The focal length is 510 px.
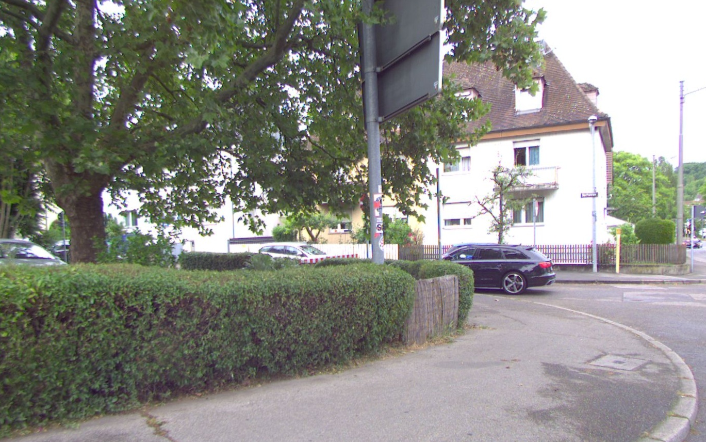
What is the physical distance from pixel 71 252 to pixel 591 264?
772 inches

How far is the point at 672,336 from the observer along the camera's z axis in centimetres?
858

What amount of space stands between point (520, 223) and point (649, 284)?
948 centimetres

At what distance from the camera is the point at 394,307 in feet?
20.1

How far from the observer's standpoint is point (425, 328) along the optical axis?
6.99m

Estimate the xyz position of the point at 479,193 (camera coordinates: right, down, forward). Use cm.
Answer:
(675, -138, 2773)

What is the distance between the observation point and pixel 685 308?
11.9 meters

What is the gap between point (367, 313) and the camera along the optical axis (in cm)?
564

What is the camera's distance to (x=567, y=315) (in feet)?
32.5

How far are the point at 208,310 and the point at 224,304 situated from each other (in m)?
0.14

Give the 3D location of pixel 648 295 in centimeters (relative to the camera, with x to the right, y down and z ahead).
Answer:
(819, 199, 1443)

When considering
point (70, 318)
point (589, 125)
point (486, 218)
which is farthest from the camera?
point (486, 218)

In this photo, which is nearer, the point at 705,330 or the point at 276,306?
the point at 276,306

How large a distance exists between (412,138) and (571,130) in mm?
19351

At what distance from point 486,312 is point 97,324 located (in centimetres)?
797

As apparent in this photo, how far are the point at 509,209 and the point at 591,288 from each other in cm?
1135

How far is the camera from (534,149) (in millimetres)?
26874

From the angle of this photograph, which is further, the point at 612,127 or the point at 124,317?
the point at 612,127

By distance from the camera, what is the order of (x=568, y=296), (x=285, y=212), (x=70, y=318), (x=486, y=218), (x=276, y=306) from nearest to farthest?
1. (x=70, y=318)
2. (x=276, y=306)
3. (x=285, y=212)
4. (x=568, y=296)
5. (x=486, y=218)

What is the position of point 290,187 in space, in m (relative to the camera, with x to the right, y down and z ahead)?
(-1.11, -0.56, 9.07)

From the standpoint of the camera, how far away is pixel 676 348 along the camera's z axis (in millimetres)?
7657

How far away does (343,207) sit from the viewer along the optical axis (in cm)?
1128

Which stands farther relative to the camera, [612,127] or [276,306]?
[612,127]
